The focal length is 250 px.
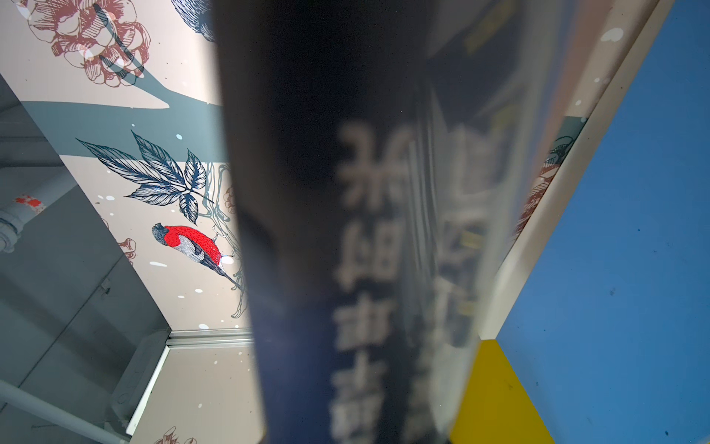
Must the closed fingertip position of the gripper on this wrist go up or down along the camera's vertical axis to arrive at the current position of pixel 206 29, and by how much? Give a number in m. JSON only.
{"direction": "up", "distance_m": 0.301}

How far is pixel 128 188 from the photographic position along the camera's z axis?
1.616 ft

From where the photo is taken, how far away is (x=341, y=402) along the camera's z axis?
0.129m

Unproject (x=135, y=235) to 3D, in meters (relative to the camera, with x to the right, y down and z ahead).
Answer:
(-0.489, 0.037, 0.558)

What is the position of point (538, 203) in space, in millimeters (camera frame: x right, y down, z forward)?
(412, -31, 555)

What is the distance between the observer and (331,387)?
0.239ft

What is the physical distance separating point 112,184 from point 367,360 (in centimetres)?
62.1

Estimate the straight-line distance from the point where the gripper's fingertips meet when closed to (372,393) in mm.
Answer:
63

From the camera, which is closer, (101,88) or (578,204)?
(578,204)

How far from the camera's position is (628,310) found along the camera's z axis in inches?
10.13

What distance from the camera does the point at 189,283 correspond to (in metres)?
0.653

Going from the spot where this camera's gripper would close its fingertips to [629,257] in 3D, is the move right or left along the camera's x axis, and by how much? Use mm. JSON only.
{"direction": "right", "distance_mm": 283}

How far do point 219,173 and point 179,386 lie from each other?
590mm

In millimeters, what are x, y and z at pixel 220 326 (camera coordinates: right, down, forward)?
(-407, 308, 763)

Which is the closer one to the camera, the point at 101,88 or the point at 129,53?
the point at 129,53

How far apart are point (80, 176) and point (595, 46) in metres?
0.913

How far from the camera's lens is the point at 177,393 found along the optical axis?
0.672 metres

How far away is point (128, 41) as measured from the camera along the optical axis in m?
0.357

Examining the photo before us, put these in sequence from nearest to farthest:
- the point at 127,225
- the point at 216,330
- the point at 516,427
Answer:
the point at 516,427 < the point at 127,225 < the point at 216,330

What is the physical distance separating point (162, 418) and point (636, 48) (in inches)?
46.44

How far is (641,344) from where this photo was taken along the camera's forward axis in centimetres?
24.7

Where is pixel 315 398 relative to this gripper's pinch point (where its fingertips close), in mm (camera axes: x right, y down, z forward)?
(-14, 17, 6)

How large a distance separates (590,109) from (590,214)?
27.1cm

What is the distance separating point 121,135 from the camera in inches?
17.05

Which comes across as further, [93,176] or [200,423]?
[200,423]

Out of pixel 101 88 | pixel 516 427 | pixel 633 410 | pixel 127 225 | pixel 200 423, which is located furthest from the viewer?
pixel 200 423

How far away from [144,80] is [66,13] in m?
0.099
